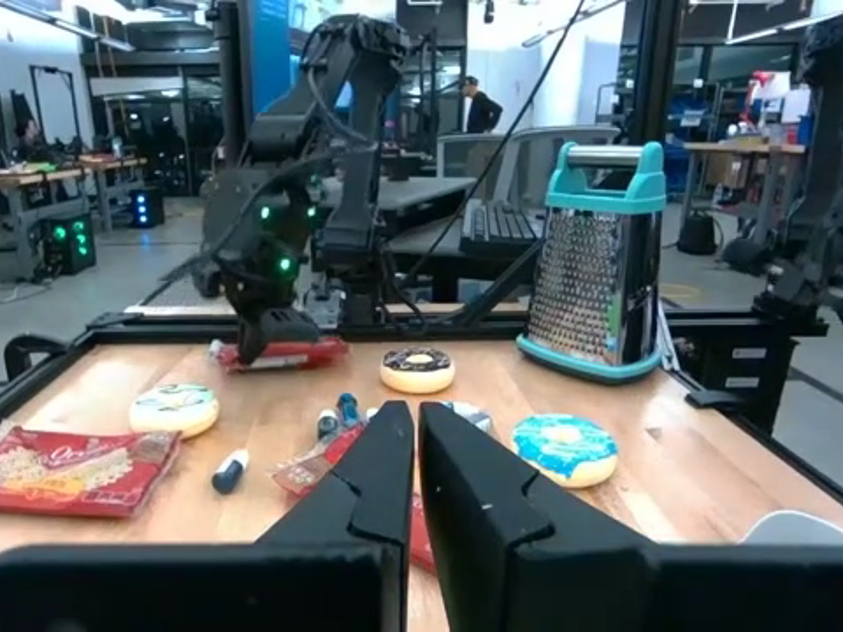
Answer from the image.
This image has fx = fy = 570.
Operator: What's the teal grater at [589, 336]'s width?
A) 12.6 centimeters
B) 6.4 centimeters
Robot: A
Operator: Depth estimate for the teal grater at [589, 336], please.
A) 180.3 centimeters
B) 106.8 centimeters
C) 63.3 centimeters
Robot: C
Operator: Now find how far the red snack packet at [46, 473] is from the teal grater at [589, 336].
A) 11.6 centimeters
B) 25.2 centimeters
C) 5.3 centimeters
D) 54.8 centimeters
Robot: D
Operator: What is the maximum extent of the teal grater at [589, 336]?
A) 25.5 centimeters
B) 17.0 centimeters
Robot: A
